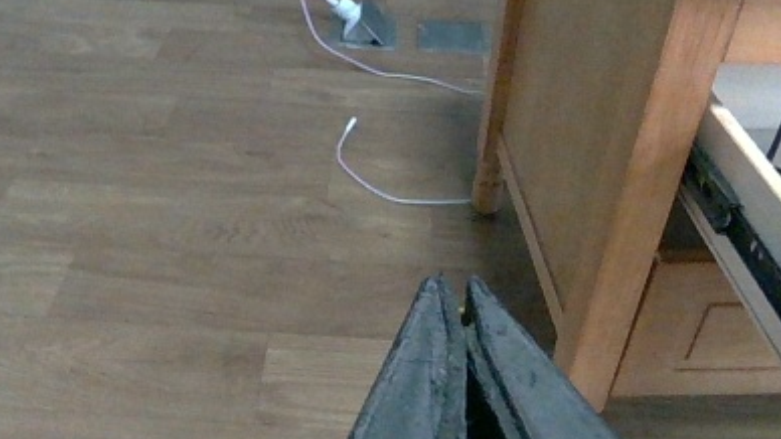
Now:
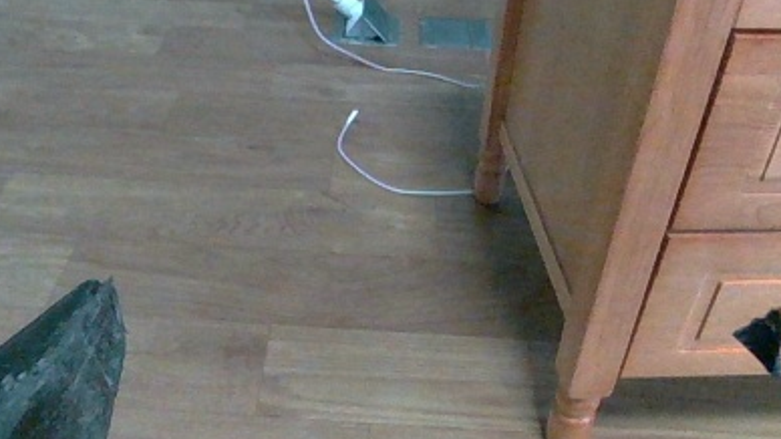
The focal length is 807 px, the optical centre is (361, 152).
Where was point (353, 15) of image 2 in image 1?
[350, 18]
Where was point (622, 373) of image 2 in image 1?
[612, 391]
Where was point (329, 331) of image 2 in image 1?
[326, 340]
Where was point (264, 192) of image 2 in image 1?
[263, 199]
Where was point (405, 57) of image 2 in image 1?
[403, 61]
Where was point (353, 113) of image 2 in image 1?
[352, 120]
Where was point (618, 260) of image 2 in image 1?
[609, 281]
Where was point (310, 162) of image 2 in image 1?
[309, 169]
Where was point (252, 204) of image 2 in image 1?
[251, 212]
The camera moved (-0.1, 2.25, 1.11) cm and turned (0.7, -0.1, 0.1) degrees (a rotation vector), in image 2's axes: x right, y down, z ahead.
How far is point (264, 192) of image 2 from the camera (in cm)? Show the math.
In image 1: (263, 199)
Lens distortion: small
With the camera's turn undone = (263, 199) rotated by (-0.7, 0.1, -0.1) degrees = (264, 209)
Disparity in y = 209 - 192 = 17 px
Pixels from centre = 209 - 152 = 57 px
Depth = (focal length × move down - pixels from centre × move ahead) / disparity = (807 × 2.25 - 57 × 1.11) / 17 = (1815.75 - 63.27) / 17 = 1752.48 / 17 = 103.1 cm
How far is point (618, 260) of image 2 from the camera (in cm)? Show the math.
In image 1: (609, 281)
Lens distortion: small
With the camera's turn undone = (609, 281) rotated by (-0.7, 0.1, -0.1) degrees = (611, 291)
Disparity in y = 291 - 260 = 31 px
Pixels from centre = 291 - 152 = 139 px
Depth = (focal length × move down - pixels from centre × move ahead) / disparity = (807 × 2.25 - 139 × 1.11) / 31 = (1815.75 - 154.29) / 31 = 1661.46 / 31 = 53.6 cm
